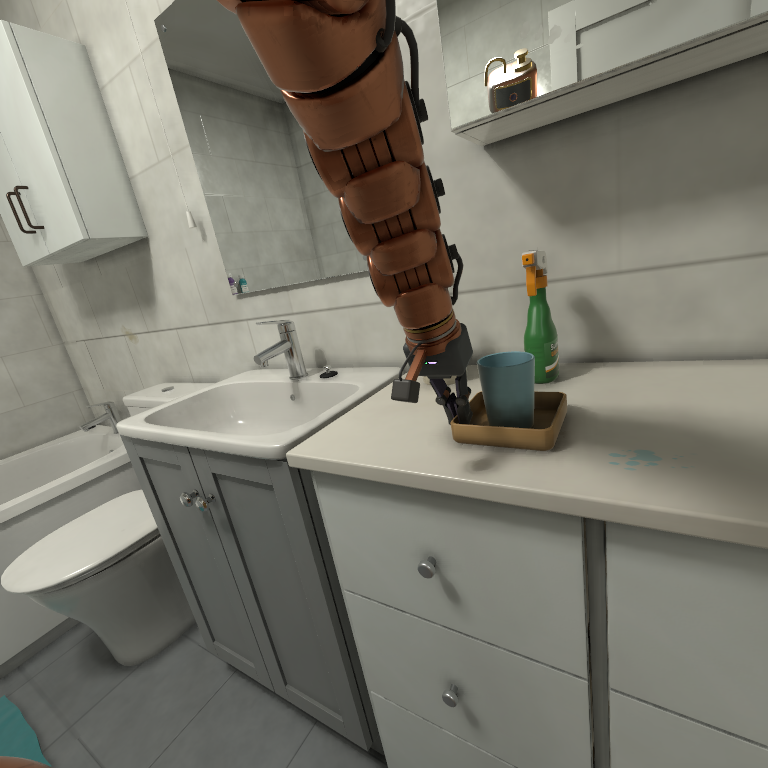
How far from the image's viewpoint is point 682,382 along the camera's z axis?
1.940 feet

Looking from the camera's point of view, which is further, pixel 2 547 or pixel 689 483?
pixel 2 547

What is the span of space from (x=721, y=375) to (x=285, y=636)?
38.48 inches

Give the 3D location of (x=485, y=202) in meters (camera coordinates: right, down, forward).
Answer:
(0.195, -0.348, 0.756)

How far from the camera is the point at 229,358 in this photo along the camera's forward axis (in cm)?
134.0

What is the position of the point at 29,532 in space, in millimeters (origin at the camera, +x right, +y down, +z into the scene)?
(-1229, 515, 1366)

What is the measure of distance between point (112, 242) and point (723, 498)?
5.464 ft

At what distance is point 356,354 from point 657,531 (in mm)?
782

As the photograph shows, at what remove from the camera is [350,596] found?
67.7cm

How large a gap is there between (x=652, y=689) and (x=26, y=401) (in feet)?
8.225

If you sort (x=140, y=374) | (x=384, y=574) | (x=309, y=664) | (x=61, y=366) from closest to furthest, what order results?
(x=384, y=574)
(x=309, y=664)
(x=140, y=374)
(x=61, y=366)

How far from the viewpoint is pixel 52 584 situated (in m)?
1.042

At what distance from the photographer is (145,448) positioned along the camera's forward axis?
91.7 centimetres

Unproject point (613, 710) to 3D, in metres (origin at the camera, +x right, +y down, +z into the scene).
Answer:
(0.274, 0.390, 0.470)

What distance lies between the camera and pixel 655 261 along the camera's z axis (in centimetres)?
65.1

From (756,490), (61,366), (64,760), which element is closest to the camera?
(756,490)

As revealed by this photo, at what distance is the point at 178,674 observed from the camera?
122.5 centimetres

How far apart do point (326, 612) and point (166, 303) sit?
120.1 centimetres

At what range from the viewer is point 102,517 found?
4.299ft

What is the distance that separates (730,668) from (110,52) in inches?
72.41

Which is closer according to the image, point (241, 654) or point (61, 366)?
point (241, 654)

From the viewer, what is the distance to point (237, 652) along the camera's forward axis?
1072mm

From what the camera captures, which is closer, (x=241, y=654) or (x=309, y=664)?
(x=309, y=664)
